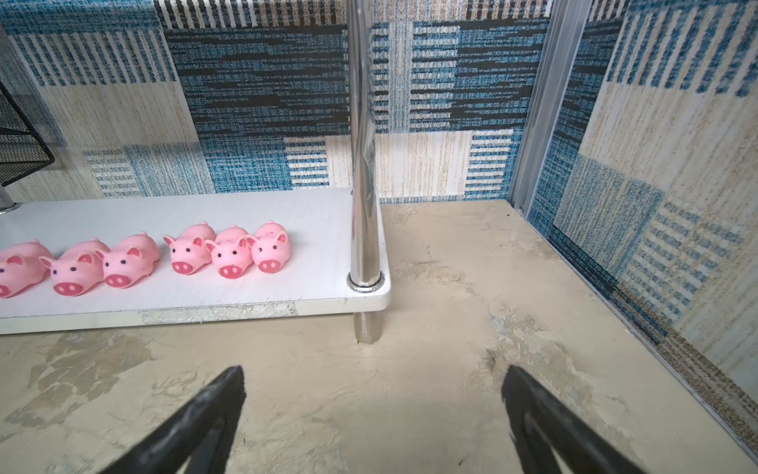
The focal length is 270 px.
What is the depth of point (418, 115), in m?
0.447
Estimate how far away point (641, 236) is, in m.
0.296
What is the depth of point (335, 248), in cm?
25.6
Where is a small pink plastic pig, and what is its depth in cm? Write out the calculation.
Location: (190, 255)
Opposite edges: (186, 229), (200, 267)
Size in the image = √((200 - 186)² + (267 - 229)²) = 40 px
True size ≈ 3.6 cm
Depth = focal length · true size / size in the image = 270 · 3.6 / 40 = 24.3 cm
